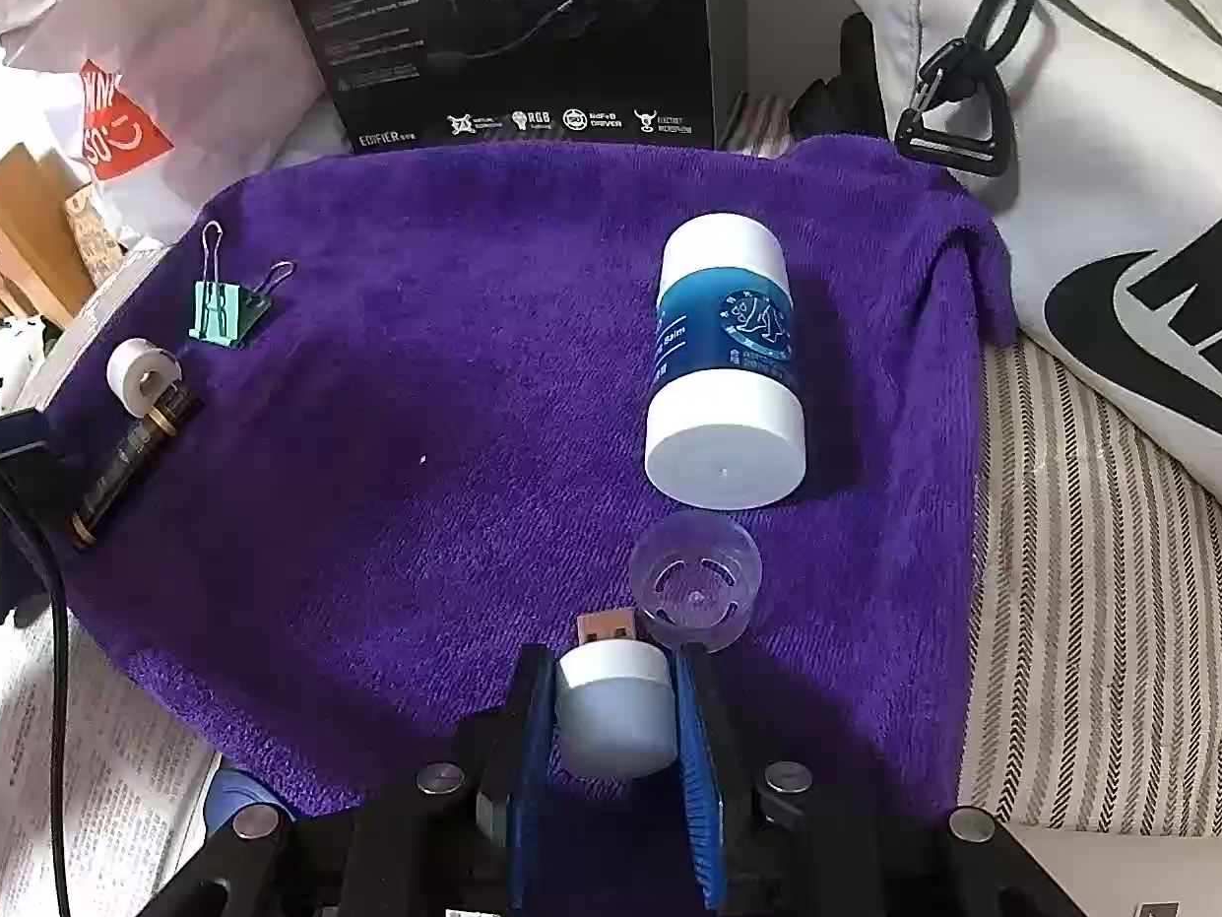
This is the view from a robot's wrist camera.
Looking at the picture, what's the actual width of the blue-and-white balm tube? Answer in a sentence.
Answer:
Width-wise, the blue-and-white balm tube comes in at 0.032 metres.
what's the real distance the black headset box at pixel (532,5) to the blue-and-white balm tube at pixel (724,427)
Answer in a sentence.
Answer:
Between the black headset box at pixel (532,5) and the blue-and-white balm tube at pixel (724,427), the distance is 0.216 metres.
nearer the camera? the blue-and-white balm tube or the purple towel at pixel (401,490)
Answer in a sentence.
Answer:
Weighing the blue-and-white balm tube against the purple towel at pixel (401,490) for camera distance, the nearer is the blue-and-white balm tube.
